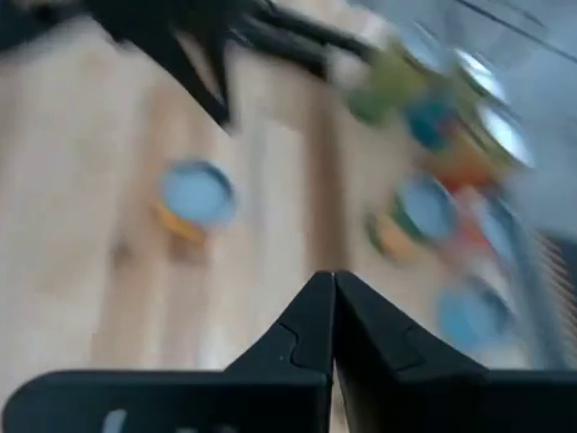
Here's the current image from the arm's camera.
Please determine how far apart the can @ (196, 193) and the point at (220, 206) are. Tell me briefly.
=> About 2.5 cm apart.
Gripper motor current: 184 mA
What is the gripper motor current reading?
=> The gripper motor current is 184 mA.
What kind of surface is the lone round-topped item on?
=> It is on a light wooden surface with visible grain.
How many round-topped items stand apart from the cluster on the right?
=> One round-topped item stands apart from the cluster.
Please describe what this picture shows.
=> A blurry view past dark gripper parts shows a wooden surface with one small round-topped container on its own and a group of colourful containers to the right.
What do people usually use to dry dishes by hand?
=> A dish towel
